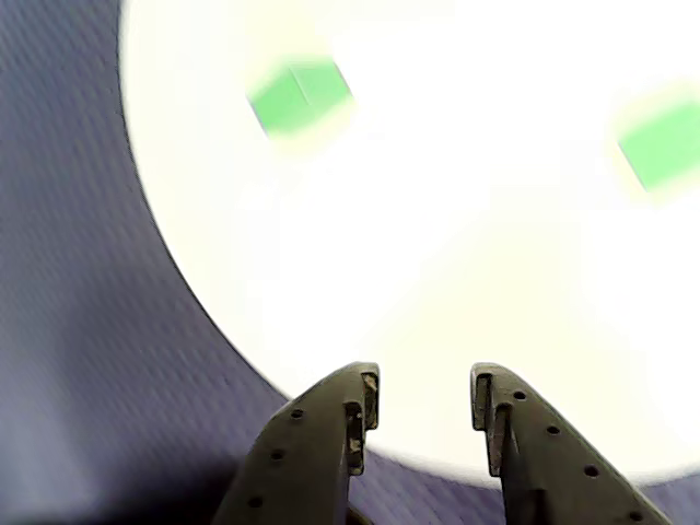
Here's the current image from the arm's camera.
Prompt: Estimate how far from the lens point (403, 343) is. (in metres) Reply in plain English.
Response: Estimated at 0.208 m.

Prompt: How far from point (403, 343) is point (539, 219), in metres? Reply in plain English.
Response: Just about 0.067 m.

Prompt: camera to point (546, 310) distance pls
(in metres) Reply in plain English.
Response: 0.178 m from the camera.

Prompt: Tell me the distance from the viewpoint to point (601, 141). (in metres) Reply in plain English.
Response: Somewhere near 0.157 m.

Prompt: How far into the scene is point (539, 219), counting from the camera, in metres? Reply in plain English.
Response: It's about 0.174 m away.

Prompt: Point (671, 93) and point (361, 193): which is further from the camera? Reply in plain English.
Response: The more distant is point (361, 193).

